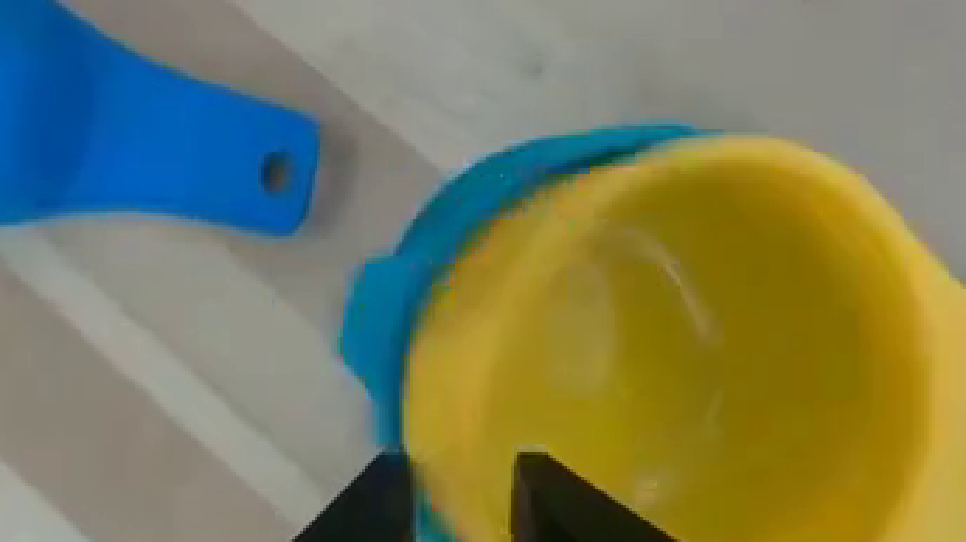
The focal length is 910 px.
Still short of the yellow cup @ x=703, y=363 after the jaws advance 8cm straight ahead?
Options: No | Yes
No
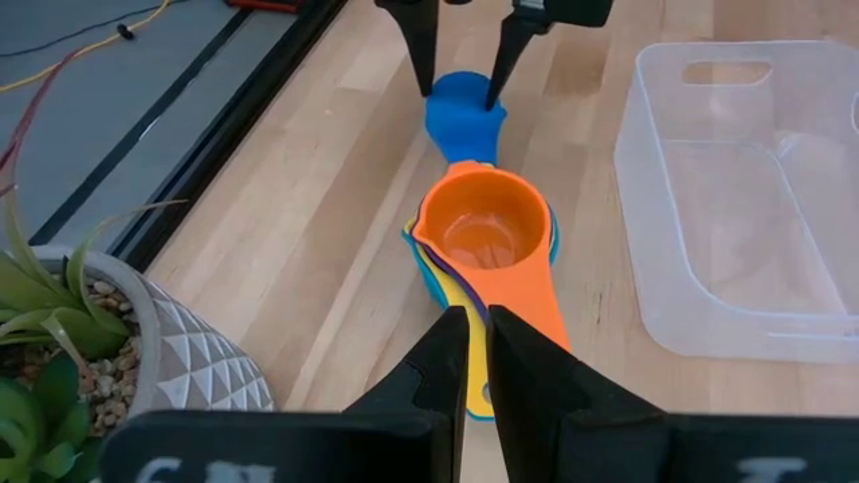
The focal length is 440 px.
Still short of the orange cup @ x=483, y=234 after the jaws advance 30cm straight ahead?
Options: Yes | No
No
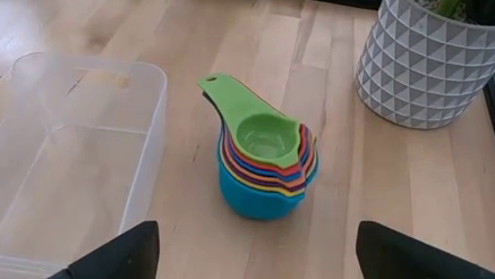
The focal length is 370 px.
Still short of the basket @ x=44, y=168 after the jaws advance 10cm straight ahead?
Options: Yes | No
Yes
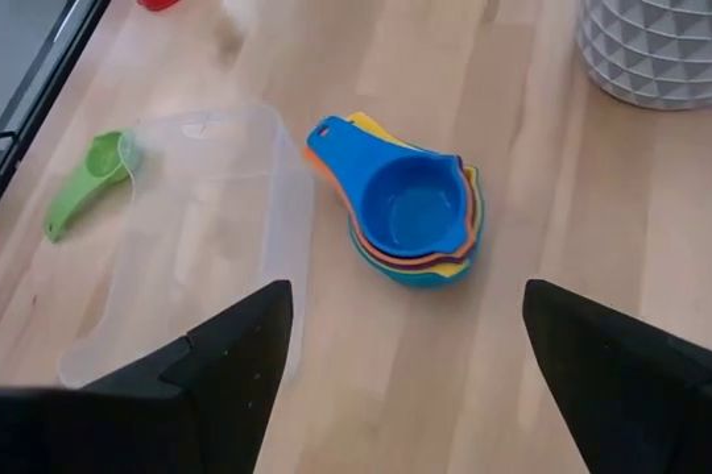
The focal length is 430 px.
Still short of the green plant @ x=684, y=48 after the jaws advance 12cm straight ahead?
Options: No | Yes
Yes
